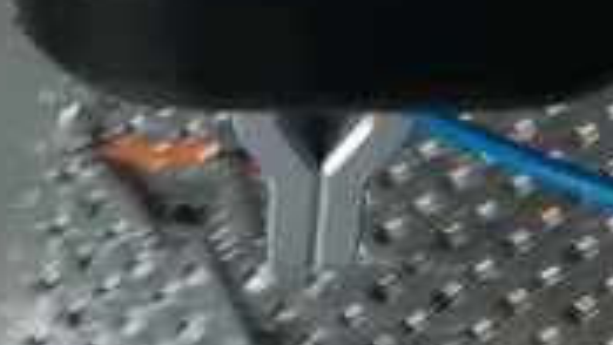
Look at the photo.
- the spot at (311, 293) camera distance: 34.4 cm
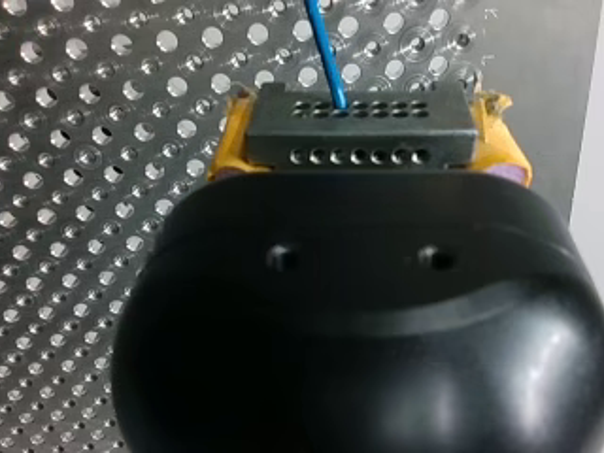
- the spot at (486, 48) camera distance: 25.1 cm
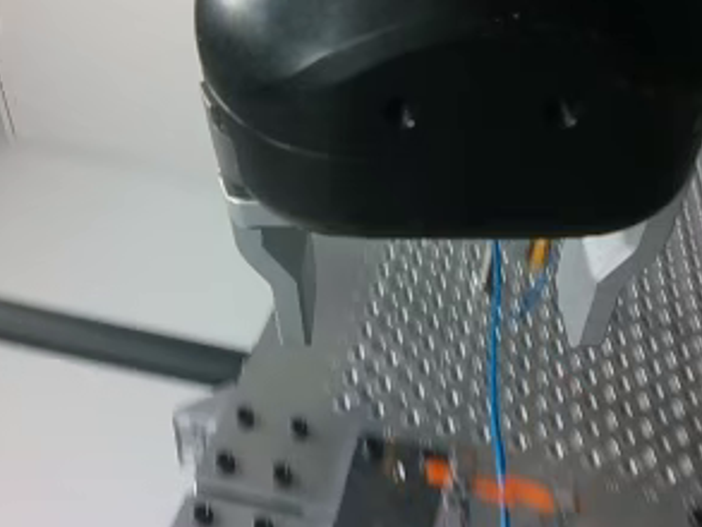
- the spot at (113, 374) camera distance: 133.7 cm
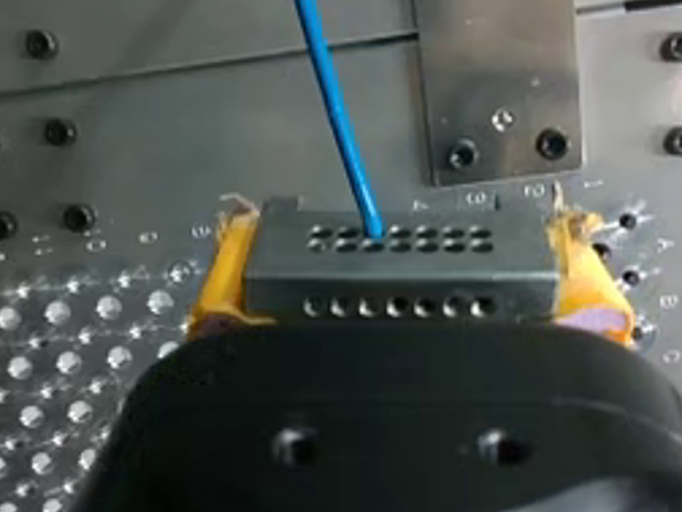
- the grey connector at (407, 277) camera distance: 11.7 cm
